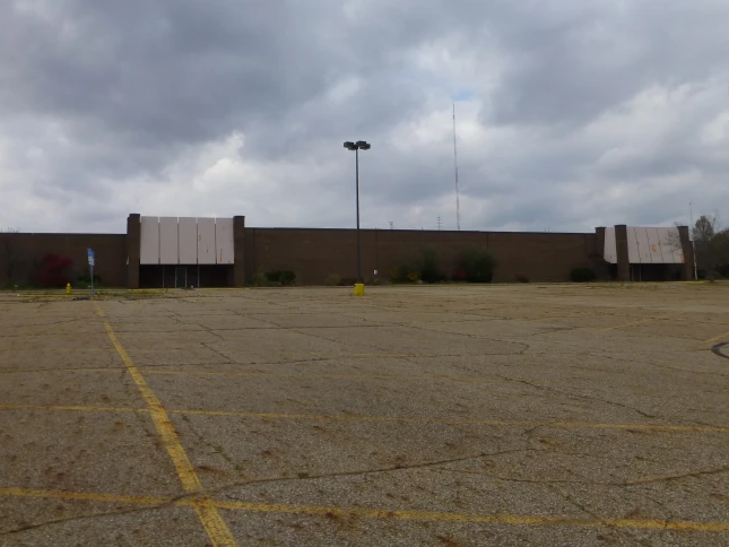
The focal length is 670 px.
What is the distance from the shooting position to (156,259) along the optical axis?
2573 inches

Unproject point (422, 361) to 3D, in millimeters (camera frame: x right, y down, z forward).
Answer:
(945, 1447, 11156)

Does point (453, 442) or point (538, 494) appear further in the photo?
point (453, 442)

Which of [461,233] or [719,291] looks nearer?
[719,291]

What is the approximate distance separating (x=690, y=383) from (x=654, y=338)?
6.32 metres

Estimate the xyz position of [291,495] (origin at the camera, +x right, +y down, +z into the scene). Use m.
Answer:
(-0.49, 1.48, 4.45)

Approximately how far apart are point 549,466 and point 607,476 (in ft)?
1.39

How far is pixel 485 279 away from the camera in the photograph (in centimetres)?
7622

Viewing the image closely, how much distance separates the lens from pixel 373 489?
461 centimetres

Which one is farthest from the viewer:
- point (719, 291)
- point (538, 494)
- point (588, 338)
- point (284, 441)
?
point (719, 291)

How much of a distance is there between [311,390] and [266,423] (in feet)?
6.09

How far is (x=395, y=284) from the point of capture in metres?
71.6

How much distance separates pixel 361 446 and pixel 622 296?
34.0 m

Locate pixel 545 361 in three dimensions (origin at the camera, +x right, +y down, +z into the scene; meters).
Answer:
(2.99, 1.45, 11.31)

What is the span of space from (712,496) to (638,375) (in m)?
5.44

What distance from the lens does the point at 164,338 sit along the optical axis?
14.6 meters

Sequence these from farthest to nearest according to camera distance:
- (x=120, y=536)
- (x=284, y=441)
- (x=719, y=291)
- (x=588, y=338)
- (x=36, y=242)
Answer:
(x=36, y=242) > (x=719, y=291) > (x=588, y=338) > (x=284, y=441) > (x=120, y=536)

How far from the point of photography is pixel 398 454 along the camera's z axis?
5.48m

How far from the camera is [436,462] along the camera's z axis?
5301 mm

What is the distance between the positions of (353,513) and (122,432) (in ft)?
9.26

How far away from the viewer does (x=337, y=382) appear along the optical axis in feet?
29.2

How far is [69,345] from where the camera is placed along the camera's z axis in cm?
1315

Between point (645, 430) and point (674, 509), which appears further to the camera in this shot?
point (645, 430)
